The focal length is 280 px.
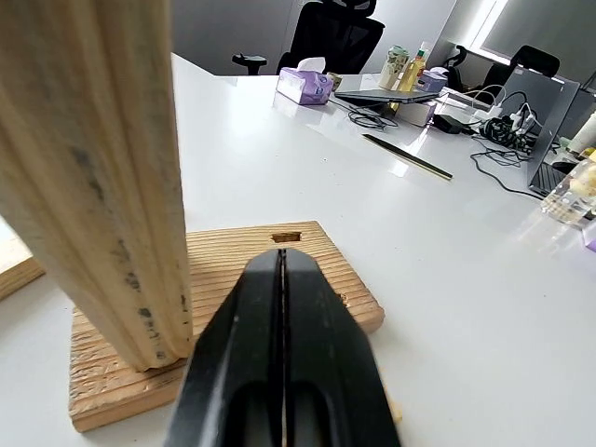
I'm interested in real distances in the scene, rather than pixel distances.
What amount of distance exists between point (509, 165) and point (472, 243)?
55.3 centimetres

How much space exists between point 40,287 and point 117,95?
22.0 centimetres

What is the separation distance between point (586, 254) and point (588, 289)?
0.132m

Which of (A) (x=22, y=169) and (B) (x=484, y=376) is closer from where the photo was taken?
(A) (x=22, y=169)

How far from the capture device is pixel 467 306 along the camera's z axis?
1.064ft

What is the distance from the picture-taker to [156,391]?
0.163 metres

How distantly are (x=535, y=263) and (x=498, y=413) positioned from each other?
310 millimetres

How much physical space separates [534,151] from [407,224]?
0.694 metres

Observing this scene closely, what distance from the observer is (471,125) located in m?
1.004

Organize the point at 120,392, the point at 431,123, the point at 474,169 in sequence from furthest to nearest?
the point at 431,123, the point at 474,169, the point at 120,392

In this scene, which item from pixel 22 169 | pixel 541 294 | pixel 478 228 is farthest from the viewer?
pixel 478 228

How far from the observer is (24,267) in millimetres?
208

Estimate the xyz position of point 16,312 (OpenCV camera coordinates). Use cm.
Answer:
(-19.2, 5.1, 19.6)

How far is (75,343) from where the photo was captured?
171 millimetres

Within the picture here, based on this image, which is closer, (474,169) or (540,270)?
(540,270)

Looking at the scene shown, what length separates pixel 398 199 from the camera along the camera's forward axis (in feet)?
1.569

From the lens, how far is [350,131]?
67.9cm

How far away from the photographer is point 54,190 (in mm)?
75

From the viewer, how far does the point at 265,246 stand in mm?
272

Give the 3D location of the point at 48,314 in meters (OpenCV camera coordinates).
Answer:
(-0.171, 0.053, 0.200)

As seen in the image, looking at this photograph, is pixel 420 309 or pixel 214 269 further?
pixel 420 309

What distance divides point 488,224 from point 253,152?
42.6cm

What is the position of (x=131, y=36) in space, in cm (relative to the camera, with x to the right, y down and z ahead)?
(-3.4, -4.4, 6.1)
